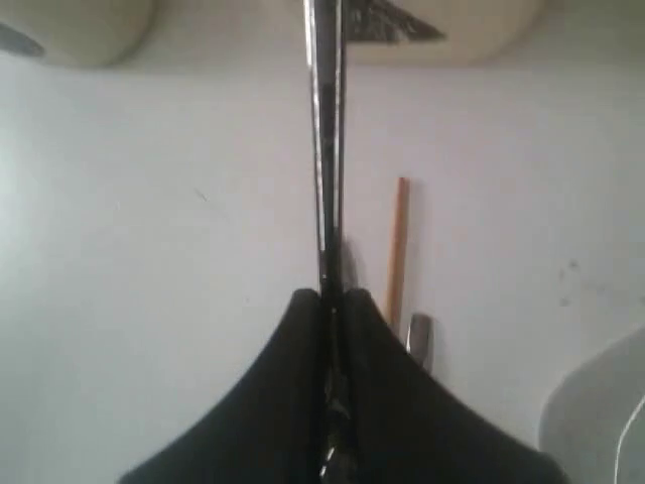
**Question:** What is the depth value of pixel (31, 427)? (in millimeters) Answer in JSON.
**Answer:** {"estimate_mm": 320}

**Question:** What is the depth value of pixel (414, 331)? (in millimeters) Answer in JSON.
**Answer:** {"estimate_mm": 266}

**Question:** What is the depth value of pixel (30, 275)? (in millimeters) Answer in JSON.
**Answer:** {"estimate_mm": 355}

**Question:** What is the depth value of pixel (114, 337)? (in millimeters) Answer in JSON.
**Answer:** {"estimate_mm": 321}

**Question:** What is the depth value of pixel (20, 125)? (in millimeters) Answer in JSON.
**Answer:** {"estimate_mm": 395}

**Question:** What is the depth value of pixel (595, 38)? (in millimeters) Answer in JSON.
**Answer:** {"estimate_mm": 280}

